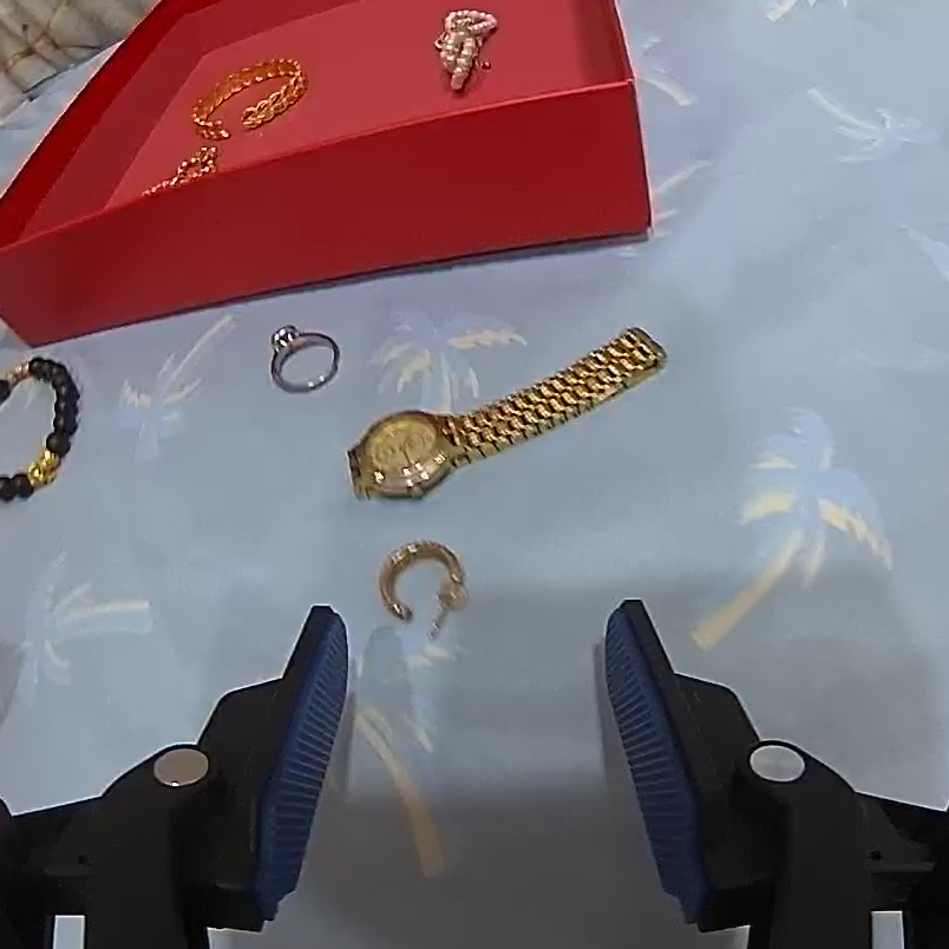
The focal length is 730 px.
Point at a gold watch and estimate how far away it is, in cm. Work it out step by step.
Pixel: (408, 449)
Opposite edges: (351, 474), (664, 363)
Size in the image = √((664 − 351)² + (474 − 363)²) = 332 px
Actual size ≈ 8.0 cm
Distance = focal length × actual size ÷ size in the image = 730 × 8.0 ÷ 332 = 17.6 cm
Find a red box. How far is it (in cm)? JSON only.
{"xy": [383, 172], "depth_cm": 18.3}
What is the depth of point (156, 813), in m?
0.068
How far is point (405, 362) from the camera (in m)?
0.195
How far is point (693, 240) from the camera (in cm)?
19.9
